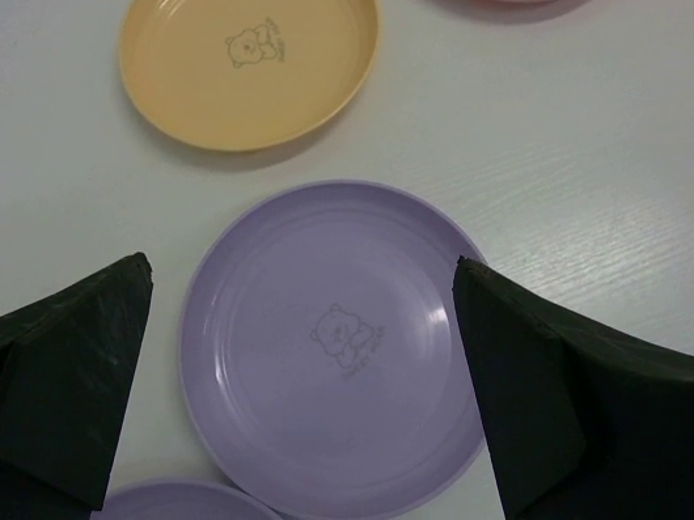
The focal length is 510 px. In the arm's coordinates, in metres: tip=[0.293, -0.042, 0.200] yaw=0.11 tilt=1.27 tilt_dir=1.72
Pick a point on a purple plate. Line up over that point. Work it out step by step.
Purple plate: at (337, 343)
Where the gripper would land: (348, 350)
Offset right in the image: about -0.008 m
Offset up in the image: about 0.005 m
Image right, in the arm's axes = (cos(yaw), sin(yaw)) = (cos(0.11), sin(0.11)) = (0.994, 0.110)
Image up, in the arm's axes = (-sin(yaw), cos(yaw)) = (-0.110, 0.994)
Move = offset right * image right + offset up * image up = -0.008 * (0.994, 0.110) + 0.005 * (-0.110, 0.994) = (-0.009, 0.004) m
Goal = tip + move = (0.293, -0.042) + (-0.009, 0.004) = (0.284, -0.038) m
Distance to move = sqrt((-0.009)^2 + 0.004^2) = 0.010 m
Lined up already (within 0.02 m)? 0.010 < 0.02, so yes
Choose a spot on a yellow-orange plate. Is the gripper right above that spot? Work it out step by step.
Yellow-orange plate: at (248, 38)
Where the gripper would land: (348, 350)
Offset right in the image: about -0.072 m
Offset up in the image: about 0.237 m
Image right, in the arm's axes = (cos(yaw), sin(yaw)) = (cos(0.11), sin(0.11)) = (0.994, 0.110)
Image up, in the arm's axes = (-sin(yaw), cos(yaw)) = (-0.110, 0.994)
Move = offset right * image right + offset up * image up = -0.072 * (0.994, 0.110) + 0.237 * (-0.110, 0.994) = (-0.098, 0.228) m
Goal = tip + move = (0.293, -0.042) + (-0.098, 0.228) = (0.195, 0.186) m
Distance to move = sqrt((-0.098)^2 + 0.228^2) = 0.248 m
Lined up (within 0.02 m)? 0.248 >= 0.02, so no
